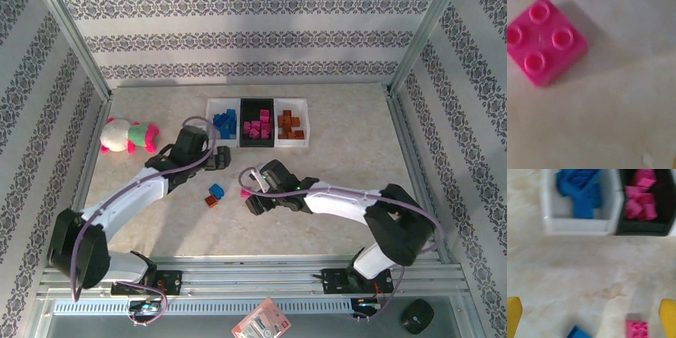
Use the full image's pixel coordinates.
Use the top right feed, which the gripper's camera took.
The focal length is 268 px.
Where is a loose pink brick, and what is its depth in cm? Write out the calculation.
Pixel: (542, 40)
Edge pixels: (517, 65), (567, 20)
Size in the image = √((567 - 517)² + (65 - 20)²) = 67 px
Actual size ≈ 3.1 cm
Distance from the camera = focal length · actual size / size in the image = 268 · 3.1 / 67 = 12.4 cm
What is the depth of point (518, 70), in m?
0.14
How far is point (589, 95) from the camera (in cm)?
13.6
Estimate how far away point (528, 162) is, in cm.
13.4
